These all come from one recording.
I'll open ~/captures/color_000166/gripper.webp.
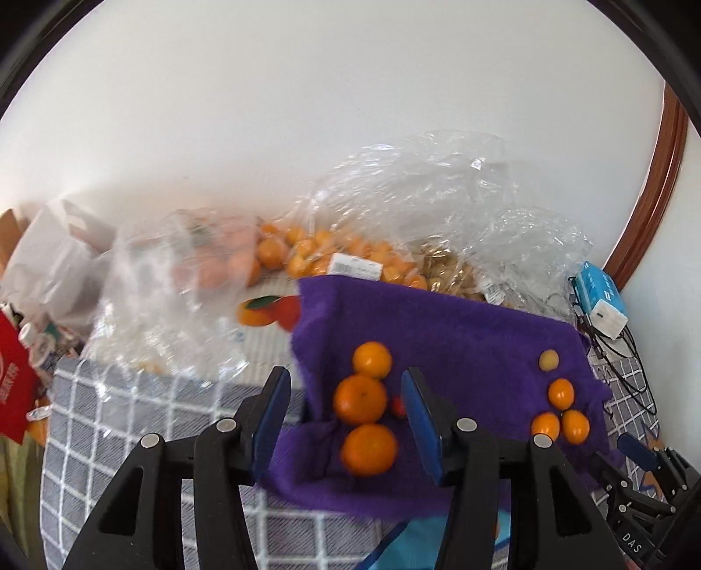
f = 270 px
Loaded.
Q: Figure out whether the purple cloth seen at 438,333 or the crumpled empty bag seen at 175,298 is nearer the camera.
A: crumpled empty bag
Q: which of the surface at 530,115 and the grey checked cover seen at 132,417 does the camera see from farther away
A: surface at 530,115
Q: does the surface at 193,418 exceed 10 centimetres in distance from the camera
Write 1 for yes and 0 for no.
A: 1
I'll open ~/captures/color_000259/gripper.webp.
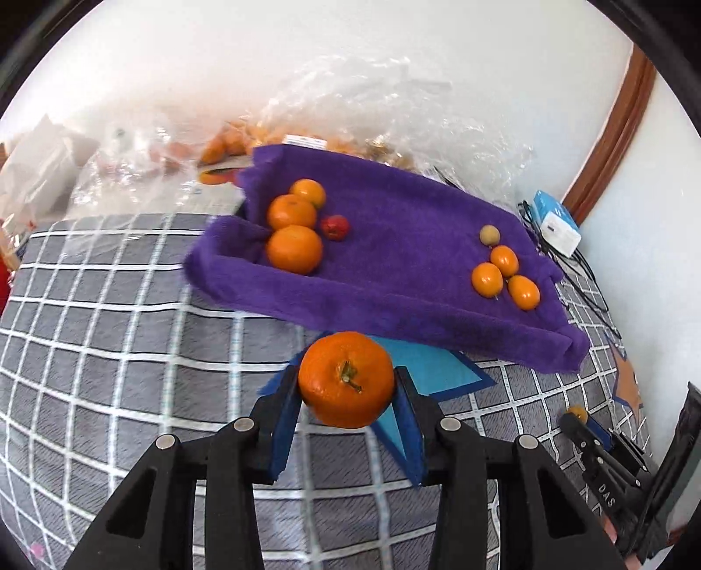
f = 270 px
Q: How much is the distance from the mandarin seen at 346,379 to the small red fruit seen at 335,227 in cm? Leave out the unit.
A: 15.7
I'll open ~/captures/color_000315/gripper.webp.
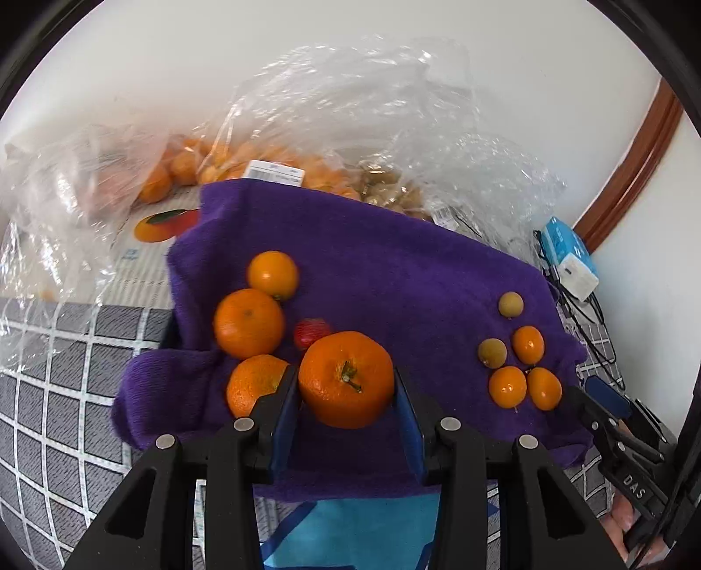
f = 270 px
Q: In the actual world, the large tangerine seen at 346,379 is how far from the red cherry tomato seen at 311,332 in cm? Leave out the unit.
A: 6.2
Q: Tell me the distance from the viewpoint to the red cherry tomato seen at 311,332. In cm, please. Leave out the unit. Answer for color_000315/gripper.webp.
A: 15.3
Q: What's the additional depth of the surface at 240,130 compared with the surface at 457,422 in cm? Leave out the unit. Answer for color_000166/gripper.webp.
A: 19.3
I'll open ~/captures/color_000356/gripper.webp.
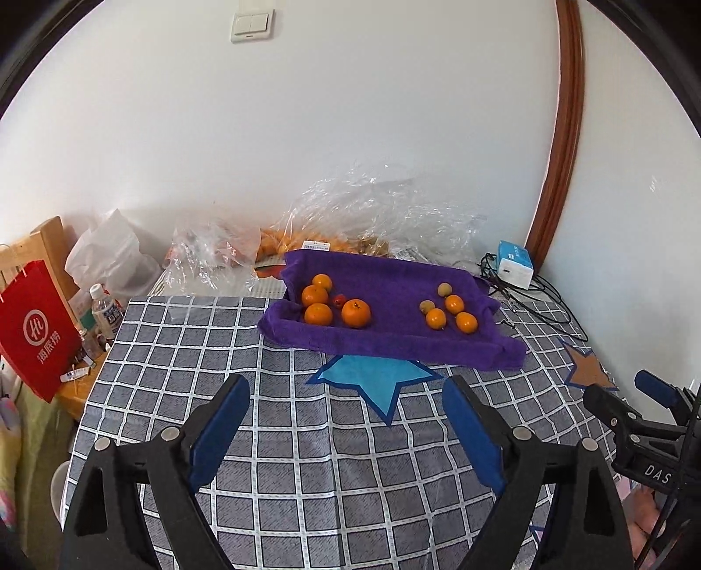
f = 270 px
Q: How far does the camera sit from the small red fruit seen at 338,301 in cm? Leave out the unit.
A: 40.9
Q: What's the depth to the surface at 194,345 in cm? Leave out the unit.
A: 33.0
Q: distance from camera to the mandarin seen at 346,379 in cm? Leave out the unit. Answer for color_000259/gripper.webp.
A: 9.4
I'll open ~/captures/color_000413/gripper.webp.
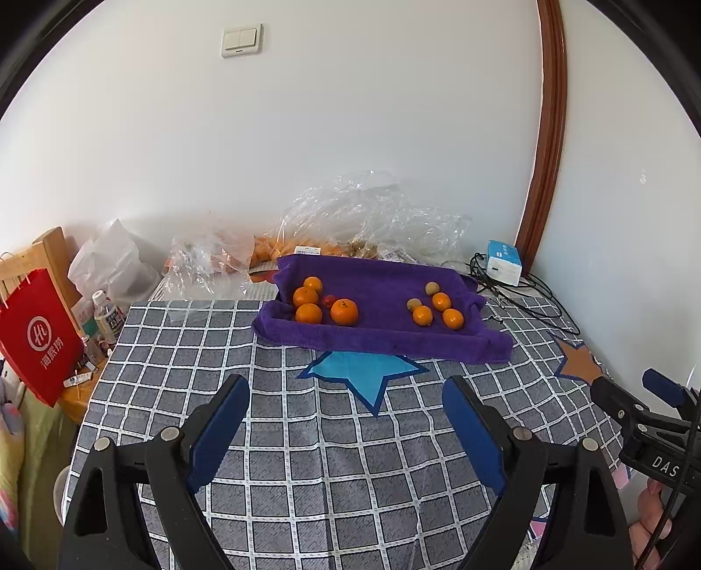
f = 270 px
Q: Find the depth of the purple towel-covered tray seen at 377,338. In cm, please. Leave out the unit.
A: 35.9
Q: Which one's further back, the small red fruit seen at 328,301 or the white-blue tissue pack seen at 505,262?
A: white-blue tissue pack
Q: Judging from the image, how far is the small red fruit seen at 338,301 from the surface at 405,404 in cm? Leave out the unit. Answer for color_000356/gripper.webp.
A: 18.4
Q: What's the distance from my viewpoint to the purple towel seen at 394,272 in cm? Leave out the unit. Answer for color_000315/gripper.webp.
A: 22.2
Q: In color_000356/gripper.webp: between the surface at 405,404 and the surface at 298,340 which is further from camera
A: surface at 298,340
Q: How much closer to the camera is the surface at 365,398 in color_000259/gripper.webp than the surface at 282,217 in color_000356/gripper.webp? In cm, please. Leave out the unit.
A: 42.9
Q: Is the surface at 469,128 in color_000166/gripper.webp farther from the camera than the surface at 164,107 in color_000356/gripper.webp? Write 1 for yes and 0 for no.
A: 0
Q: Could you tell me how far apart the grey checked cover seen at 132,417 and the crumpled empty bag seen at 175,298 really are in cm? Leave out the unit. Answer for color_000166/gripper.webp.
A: 11.9
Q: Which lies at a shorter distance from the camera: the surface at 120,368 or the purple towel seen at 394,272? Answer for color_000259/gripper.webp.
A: surface at 120,368
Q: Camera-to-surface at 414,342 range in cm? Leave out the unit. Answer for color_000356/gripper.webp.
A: 33.9
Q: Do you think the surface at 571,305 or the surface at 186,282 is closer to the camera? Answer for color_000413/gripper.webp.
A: surface at 186,282
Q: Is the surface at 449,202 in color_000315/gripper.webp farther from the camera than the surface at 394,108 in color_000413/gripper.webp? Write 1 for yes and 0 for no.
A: 0
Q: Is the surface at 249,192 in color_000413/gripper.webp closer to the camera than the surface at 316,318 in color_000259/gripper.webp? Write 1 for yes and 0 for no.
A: 0
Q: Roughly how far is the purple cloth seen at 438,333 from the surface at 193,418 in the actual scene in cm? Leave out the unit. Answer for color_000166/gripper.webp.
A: 24.8
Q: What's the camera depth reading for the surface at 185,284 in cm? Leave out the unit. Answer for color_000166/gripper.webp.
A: 21.9
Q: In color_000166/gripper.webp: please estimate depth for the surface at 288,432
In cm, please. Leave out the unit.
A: 16.0
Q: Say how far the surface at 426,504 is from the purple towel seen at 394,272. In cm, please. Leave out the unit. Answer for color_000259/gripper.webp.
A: 17.9
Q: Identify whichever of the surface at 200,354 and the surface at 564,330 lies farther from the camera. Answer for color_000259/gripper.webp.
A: surface at 564,330
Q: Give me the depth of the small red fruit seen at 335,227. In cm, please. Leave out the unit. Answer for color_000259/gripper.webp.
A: 22.1
